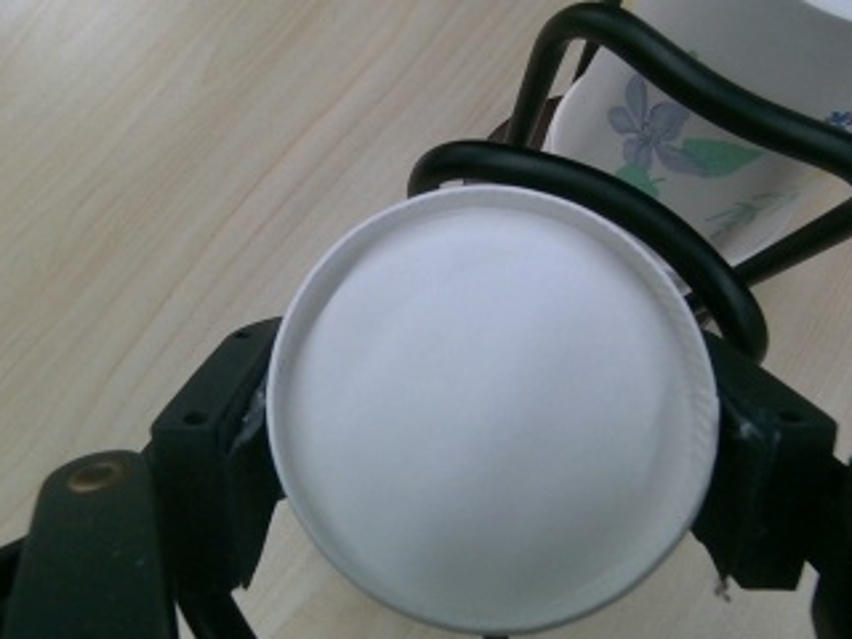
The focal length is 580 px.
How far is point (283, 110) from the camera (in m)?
0.241
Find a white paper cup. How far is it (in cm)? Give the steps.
Pixel: (493, 414)
Opposite edges: (332, 250), (650, 569)
Span in the image = √((650 - 332)² + (569 - 250)²) = 450 px
Real span ≈ 5.7 cm
Distance from the camera = focal length × real span / span in the image = 580 × 5.7 / 450 = 7.3 cm
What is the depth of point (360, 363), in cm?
7.6
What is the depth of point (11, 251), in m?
0.227
